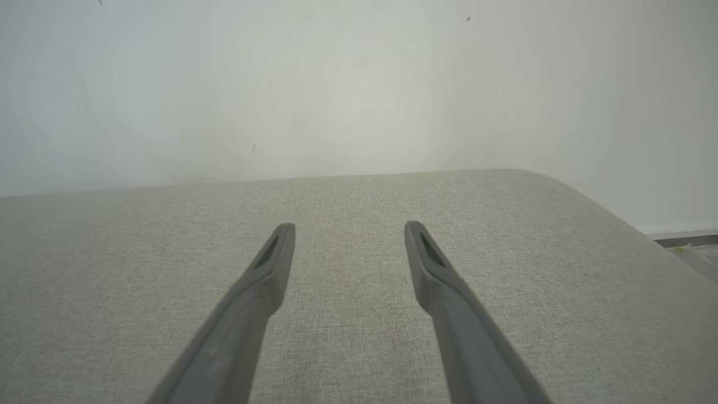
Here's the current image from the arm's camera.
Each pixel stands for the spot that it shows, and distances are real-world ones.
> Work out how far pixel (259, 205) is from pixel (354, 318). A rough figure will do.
0.18 meters
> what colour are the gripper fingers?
they're grey.
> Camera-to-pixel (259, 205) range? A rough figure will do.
0.30 meters
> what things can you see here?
there's a fabric-like flat surface, a wall behind it, and two gripper fingers.
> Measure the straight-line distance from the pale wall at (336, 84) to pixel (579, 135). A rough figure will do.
0.47 meters
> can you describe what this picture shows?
a gripper's two fingers point out over an empty, fabric-covered-looking surface with a plain wall behind it.
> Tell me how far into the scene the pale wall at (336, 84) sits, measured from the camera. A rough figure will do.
0.46 meters
